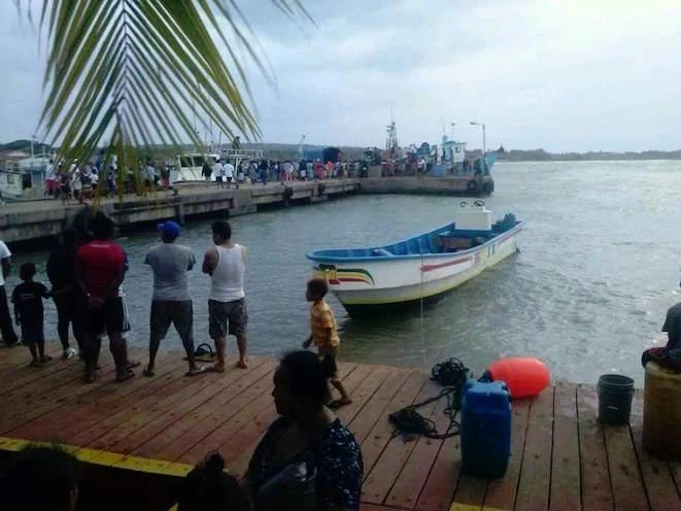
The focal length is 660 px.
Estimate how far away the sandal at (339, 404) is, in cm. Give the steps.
Opposite edges: (327, 406), (352, 402)
True size ≈ 19.2 cm
Apparent size = √((352 - 327)² + (406 - 402)²) = 25 px
Distance = focal length · true size / apparent size = 660 · 19.2 / 25 = 506.9 cm
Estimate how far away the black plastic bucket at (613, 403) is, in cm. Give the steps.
Opposite edges: (615, 373), (615, 426)
True size ≈ 35.8 cm
Apparent size = 426 - 373 = 53 px
Distance = focal length · true size / apparent size = 660 · 35.8 / 53 = 445.8 cm
